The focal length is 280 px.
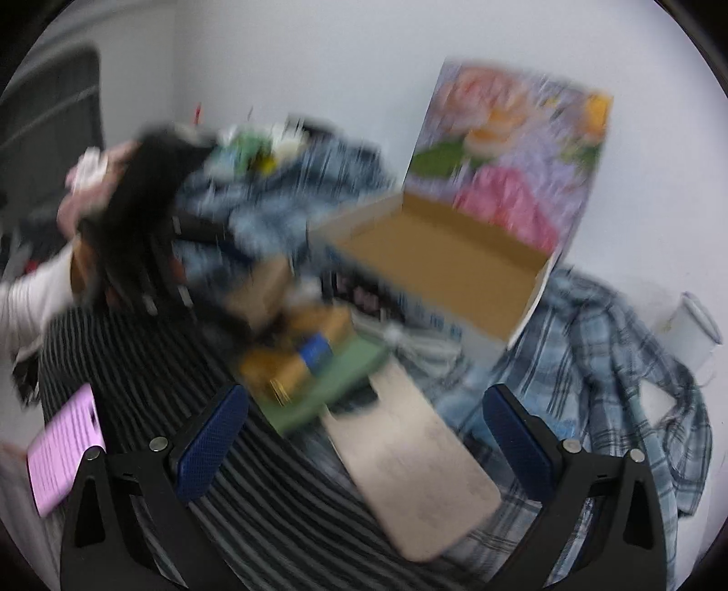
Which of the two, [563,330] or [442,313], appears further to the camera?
[563,330]

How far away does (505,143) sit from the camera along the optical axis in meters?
0.33

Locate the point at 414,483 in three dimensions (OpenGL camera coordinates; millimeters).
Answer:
(29, -104, -136)

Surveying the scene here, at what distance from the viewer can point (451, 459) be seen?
147 mm

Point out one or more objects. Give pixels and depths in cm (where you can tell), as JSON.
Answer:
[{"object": "box", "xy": [437, 268], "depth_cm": 31.5}, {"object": "pink phone", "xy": [64, 459]}, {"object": "phone case", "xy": [414, 468], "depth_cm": 14.3}]

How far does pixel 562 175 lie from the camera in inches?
10.99

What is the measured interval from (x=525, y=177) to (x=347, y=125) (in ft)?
1.55

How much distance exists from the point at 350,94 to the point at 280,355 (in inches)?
25.91

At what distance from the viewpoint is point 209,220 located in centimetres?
23.0

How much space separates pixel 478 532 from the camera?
4.60 inches

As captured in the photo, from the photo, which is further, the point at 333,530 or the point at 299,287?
the point at 299,287

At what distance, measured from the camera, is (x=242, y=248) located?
9.23 inches

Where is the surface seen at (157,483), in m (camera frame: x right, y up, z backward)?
(-0.052, -0.046, -0.045)

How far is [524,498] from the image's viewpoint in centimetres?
13.0

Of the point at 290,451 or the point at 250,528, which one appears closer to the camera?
the point at 250,528

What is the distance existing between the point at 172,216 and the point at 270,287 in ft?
0.40

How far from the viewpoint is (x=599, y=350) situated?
20.6cm

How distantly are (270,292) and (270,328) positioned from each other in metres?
0.04
